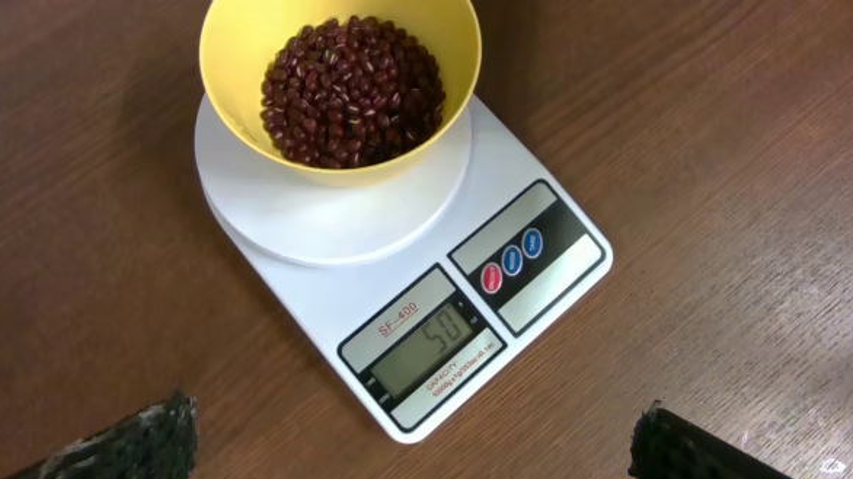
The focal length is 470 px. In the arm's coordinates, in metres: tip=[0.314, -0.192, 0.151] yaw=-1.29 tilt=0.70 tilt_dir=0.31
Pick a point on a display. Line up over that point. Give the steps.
Display: at (427, 348)
Where the gripper would land: (425, 402)
Gap right in the image ≈ 0.001 m
Gap up in the image ≈ 0.026 m
Image right, in the arm's axes = (cos(yaw), sin(yaw)) = (cos(-1.29), sin(-1.29)) = (0.277, -0.961)
Image up, in the arm's axes = (-sin(yaw), cos(yaw)) = (0.961, 0.277)
Move = gap right * image right + gap up * image up = 0.001 * (0.277, -0.961) + 0.026 * (0.961, 0.277) = (0.025, 0.006) m
Target = tip + move = (0.314, -0.192) + (0.025, 0.006) = (0.339, -0.186) m
Distance to move = sqrt(0.025^2 + 0.006^2) = 0.026 m
Lined up to begin with (within 0.02 m)? 0.026 >= 0.02, so no
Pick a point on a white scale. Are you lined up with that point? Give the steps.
White scale: at (427, 267)
Where the gripper would land: (425, 402)
Gap right in the image ≈ 0.000 m
Gap up in the image ≈ 0.066 m
Image right, in the arm's axes = (cos(yaw), sin(yaw)) = (cos(-1.29), sin(-1.29)) = (0.277, -0.961)
Image up, in the arm's axes = (-sin(yaw), cos(yaw)) = (0.961, 0.277)
Move = gap right * image right + gap up * image up = 0.000 * (0.277, -0.961) + 0.066 * (0.961, 0.277) = (0.063, 0.018) m
Target = tip + move = (0.314, -0.192) + (0.063, 0.018) = (0.377, -0.174) m
Distance to move = sqrt(0.063^2 + 0.018^2) = 0.066 m
Lined up (within 0.02 m)? 0.066 >= 0.02, so no
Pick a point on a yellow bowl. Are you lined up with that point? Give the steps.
Yellow bowl: at (249, 28)
Where the gripper would land: (425, 402)
Gap right in the image ≈ -0.083 m
Gap up in the image ≈ 0.168 m
Image right, in the arm's axes = (cos(yaw), sin(yaw)) = (cos(-1.29), sin(-1.29)) = (0.277, -0.961)
Image up, in the arm's axes = (-sin(yaw), cos(yaw)) = (0.961, 0.277)
Move = gap right * image right + gap up * image up = -0.083 * (0.277, -0.961) + 0.168 * (0.961, 0.277) = (0.138, 0.126) m
Target = tip + move = (0.314, -0.192) + (0.138, 0.126) = (0.452, -0.066) m
Distance to move = sqrt(0.138^2 + 0.126^2) = 0.187 m
Lined up (within 0.02 m)? 0.187 >= 0.02, so no
